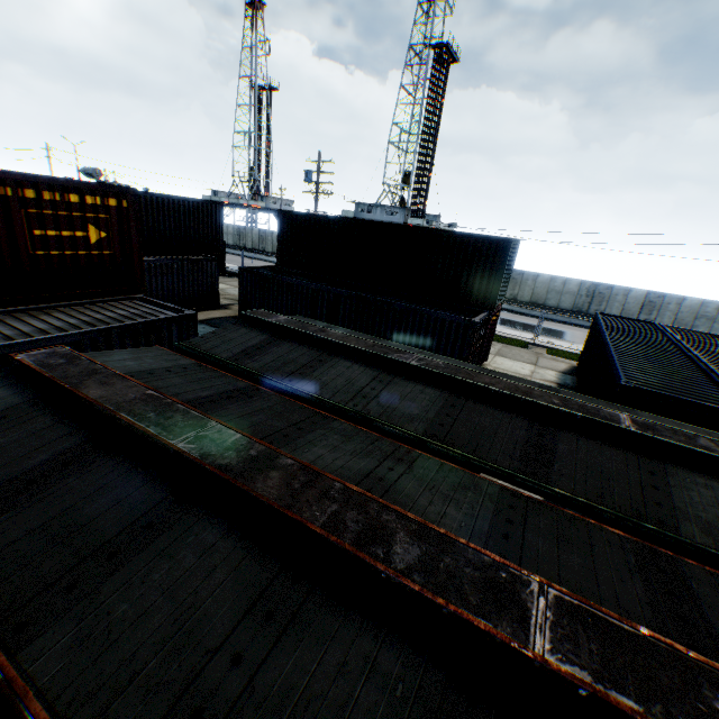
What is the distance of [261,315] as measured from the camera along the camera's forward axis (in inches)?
288

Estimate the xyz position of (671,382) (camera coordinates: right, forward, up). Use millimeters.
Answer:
(8265, 9531, -611)

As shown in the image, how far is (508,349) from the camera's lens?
68.5 feet

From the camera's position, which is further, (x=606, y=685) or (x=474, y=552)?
(x=474, y=552)

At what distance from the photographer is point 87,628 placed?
2.02 meters

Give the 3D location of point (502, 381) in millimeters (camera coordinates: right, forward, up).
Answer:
(2181, 5473, -333)

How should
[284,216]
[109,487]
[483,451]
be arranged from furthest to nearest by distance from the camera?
1. [284,216]
2. [483,451]
3. [109,487]

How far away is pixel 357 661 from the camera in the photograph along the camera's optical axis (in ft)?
6.39

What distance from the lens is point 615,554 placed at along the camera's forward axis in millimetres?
2955

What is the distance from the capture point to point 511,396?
5047 mm

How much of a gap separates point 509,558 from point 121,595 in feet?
8.52

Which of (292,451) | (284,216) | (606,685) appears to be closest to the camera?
(606,685)

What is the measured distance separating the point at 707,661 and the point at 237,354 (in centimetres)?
594

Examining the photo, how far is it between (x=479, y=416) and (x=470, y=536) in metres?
2.21

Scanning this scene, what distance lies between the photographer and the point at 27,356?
436 cm

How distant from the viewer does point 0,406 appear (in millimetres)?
3725

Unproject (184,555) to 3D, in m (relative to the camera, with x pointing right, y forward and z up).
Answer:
(-1.17, 2.42, -1.32)

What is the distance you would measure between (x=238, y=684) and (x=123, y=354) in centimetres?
486

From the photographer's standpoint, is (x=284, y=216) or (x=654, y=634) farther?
(x=284, y=216)

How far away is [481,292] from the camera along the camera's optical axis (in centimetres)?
1546

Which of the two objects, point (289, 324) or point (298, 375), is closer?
point (298, 375)

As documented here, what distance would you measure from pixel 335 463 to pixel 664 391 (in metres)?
9.43

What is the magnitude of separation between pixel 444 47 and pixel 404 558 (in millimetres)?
53349
